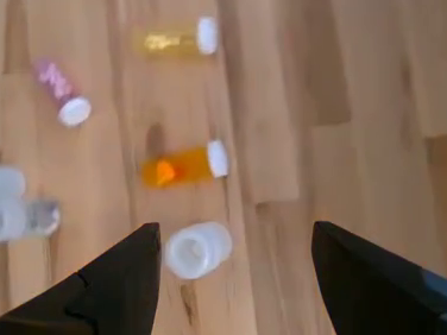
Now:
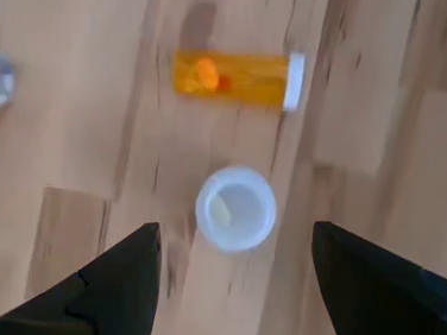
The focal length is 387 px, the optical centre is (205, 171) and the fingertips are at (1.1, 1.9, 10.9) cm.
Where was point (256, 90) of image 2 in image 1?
[199, 169]
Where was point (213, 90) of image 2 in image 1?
[173, 179]
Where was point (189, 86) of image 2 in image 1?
[159, 180]
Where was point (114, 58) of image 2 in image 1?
[112, 178]
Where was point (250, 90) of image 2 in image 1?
[196, 170]
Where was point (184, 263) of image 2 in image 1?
[194, 296]
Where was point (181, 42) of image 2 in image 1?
[147, 154]
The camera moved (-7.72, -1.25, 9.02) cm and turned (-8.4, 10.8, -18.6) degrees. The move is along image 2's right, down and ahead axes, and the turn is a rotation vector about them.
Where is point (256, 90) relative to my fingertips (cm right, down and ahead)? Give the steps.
In image 1: (199, 169)
Lens distortion: small
Corrected for the turn = (199, 169) rotated by (8.4, -10.8, 18.6) degrees = (136, 98)
Shift in x = 136 − 256 = -120 px
Pixels from centre = 136 − 205 = -69 px
Depth = (focal length × move right − pixels from centre × move ahead) / shift = (387 × (-7.72) − (-69) × 9.02) / (-120) = (-2987.64 − (-622.38)) / (-120) = -2365.26 / (-120) = 19.7 cm
Right of the camera = (x − centre x) × depth / focal length = (256 − 205) × 19.7 / 387 = 2.6 cm
Down from the camera = (y − centre y) × depth / focal length = (90 − 171) × 19.7 / 387 = -4.1 cm
Offset = (right, down, depth) − fingertips = (2.6, -4.1, 19.7) − (1.1, 1.9, 10.9) = (1.5, -6.0, 8.8) cm
Between the fingers? no
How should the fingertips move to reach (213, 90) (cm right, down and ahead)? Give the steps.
In image 1: (173, 179)
Lens distortion: small
Corrected for the turn = (173, 179) rotated by (8.4, -10.8, 18.6) degrees = (106, 99)
Shift in x = 106 − 213 = -107 px
Pixels from centre = 106 − 205 = -99 px
Depth = (focal length × move right − pixels from centre × move ahead) / shift = (387 × (-7.72) − (-99) × 9.02) / (-107) = (-2987.64 − (-892.98)) / (-107) = -2094.66 / (-107) = 19.6 cm
Right of the camera = (x − centre x) × depth / focal length = (213 − 205) × 19.6 / 387 = 0.4 cm
Down from the camera = (y − centre y) × depth / focal length = (90 − 171) × 19.6 / 387 = -4.1 cm
Offset = (right, down, depth) − fingertips = (0.4, -4.1, 19.6) − (1.1, 1.9, 10.9) = (-0.7, -6.0, 8.7) cm
Between the fingers? no
